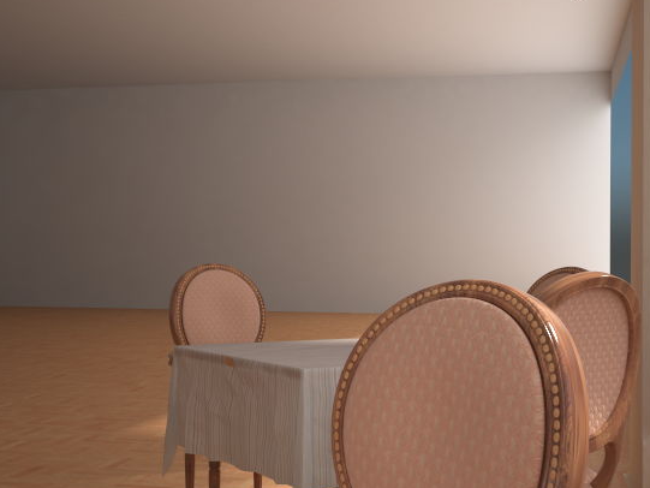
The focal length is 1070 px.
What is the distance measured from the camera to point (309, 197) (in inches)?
725

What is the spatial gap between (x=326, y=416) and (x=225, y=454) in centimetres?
46

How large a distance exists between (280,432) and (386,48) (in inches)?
524

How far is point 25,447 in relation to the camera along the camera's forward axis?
17.2 ft

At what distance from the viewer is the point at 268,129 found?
61.0 ft

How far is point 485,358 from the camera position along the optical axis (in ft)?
4.32

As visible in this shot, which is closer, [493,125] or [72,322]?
[72,322]

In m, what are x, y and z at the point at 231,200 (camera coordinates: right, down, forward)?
(-1.65, -0.77, 18.71)

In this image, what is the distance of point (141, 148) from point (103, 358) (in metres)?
9.77

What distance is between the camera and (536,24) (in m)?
14.0

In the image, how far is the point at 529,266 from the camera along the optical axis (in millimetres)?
17617

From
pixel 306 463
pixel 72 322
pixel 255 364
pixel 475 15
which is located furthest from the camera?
pixel 72 322

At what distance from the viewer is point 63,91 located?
19.4 metres

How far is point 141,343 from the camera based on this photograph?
38.0ft

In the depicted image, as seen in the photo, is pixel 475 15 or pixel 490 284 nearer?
pixel 490 284

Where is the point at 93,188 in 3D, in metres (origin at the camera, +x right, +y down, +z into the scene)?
(-4.21, -1.01, 19.27)

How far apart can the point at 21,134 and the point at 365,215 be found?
6648 millimetres

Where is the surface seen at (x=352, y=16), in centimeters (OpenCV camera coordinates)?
(35, -288, 1350)

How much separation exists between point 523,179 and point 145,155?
6.65 metres

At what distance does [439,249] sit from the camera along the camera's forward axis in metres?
17.9

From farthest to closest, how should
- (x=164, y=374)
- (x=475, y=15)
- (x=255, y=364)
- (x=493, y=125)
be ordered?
(x=493, y=125), (x=475, y=15), (x=164, y=374), (x=255, y=364)

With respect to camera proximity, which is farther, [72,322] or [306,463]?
[72,322]

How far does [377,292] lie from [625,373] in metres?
15.6
